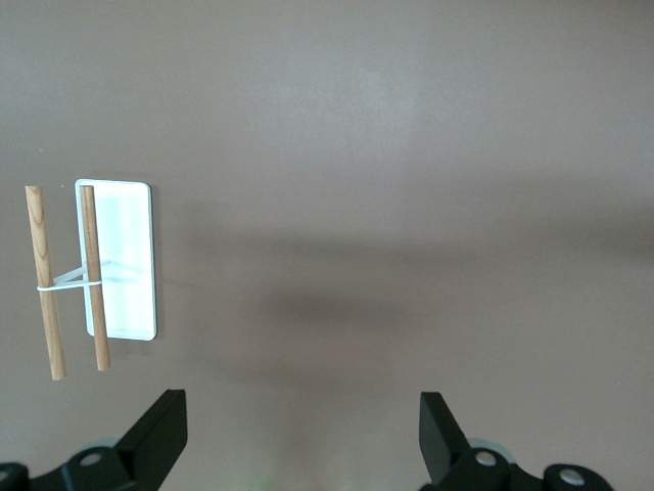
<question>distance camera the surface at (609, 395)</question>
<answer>I'd say 59.5 cm.</answer>
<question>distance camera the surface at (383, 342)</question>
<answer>I'd say 59.3 cm.</answer>
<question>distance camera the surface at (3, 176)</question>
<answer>I'd say 56.3 cm.</answer>
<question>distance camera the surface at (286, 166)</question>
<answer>I'd say 54.0 cm.</answer>
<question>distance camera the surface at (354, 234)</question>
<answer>I'd say 55.8 cm.</answer>
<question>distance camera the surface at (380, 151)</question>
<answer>I'd say 53.0 cm.</answer>
